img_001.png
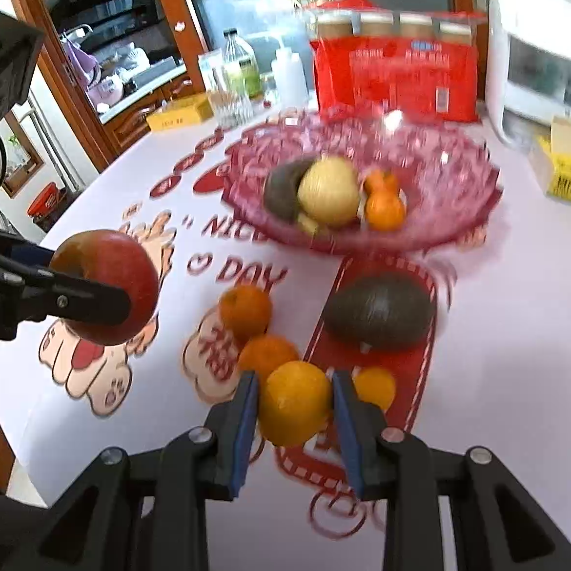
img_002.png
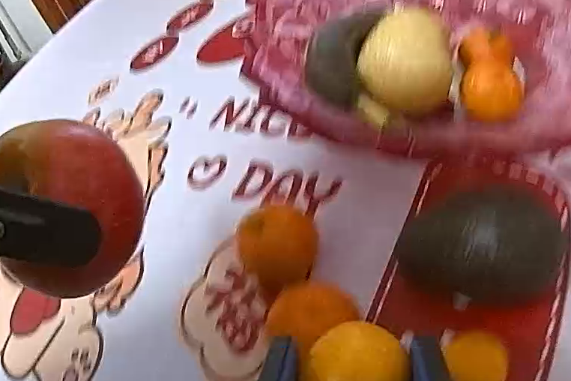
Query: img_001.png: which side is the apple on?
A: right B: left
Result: B
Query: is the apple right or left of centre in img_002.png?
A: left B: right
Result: A
